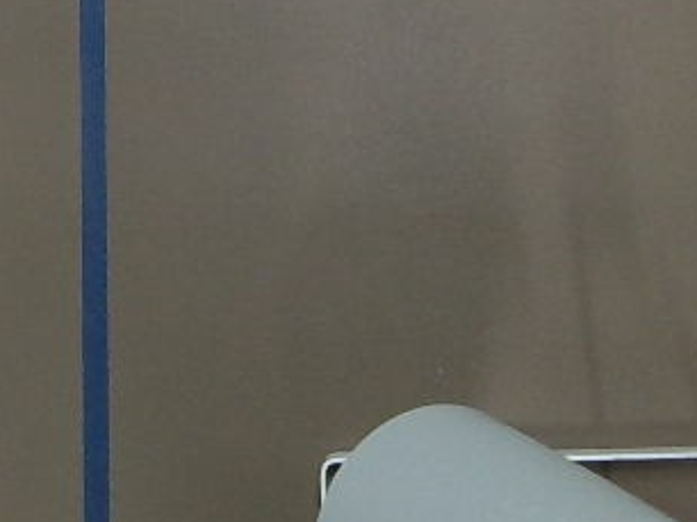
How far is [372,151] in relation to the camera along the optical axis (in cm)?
39.0

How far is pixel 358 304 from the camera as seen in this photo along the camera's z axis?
0.388 meters

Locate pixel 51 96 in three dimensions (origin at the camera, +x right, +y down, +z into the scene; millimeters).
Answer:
(-114, -63, 392)

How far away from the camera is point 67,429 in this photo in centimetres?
38.6

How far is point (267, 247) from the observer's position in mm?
389

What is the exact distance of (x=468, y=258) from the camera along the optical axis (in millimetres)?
388

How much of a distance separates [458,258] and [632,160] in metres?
0.070

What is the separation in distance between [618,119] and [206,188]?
0.150 m

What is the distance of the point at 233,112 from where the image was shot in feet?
1.282

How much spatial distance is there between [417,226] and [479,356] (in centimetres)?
5.0

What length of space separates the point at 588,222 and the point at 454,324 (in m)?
0.060

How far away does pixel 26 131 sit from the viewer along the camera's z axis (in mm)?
391

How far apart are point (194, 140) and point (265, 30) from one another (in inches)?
1.95

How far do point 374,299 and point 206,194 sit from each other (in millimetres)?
72

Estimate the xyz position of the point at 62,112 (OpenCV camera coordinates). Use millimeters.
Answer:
(-109, -56, 391)

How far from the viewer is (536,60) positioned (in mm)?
391

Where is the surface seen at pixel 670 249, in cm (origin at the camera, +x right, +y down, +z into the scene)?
(11.1, -0.5, 38.8)

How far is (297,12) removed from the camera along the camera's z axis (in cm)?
39.2
